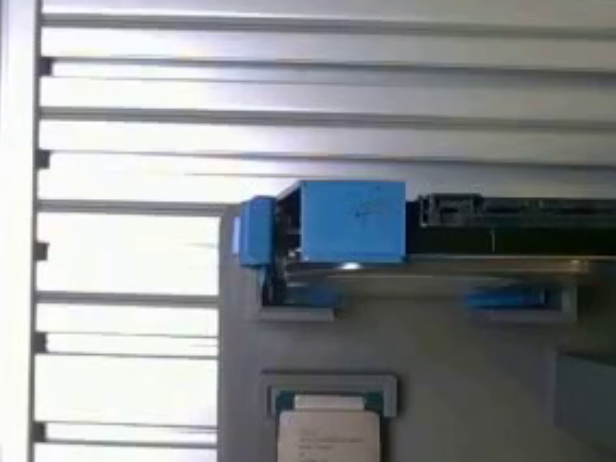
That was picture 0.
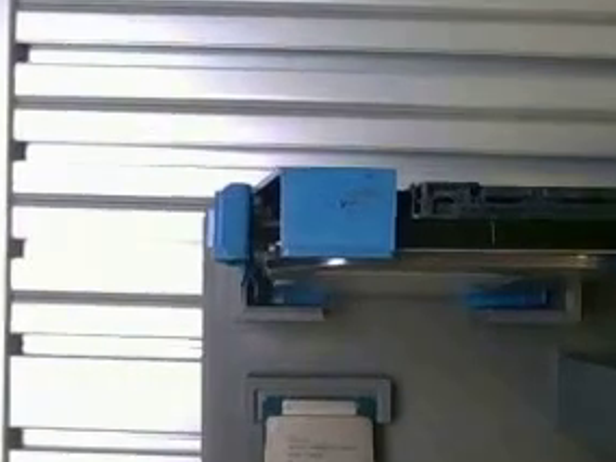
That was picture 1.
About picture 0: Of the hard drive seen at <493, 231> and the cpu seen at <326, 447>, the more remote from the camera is the cpu.
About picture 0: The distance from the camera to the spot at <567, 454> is 35.9 cm.
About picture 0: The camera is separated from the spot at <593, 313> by 36.3 cm.
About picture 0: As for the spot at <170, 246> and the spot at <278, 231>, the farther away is the spot at <170, 246>.
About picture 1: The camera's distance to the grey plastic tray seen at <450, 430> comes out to 34.0 cm.
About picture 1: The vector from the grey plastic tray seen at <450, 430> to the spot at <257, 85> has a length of 16.0 cm.
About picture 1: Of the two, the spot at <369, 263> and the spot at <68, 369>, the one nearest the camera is the spot at <369, 263>.
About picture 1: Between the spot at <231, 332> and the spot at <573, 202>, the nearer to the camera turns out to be the spot at <573, 202>.
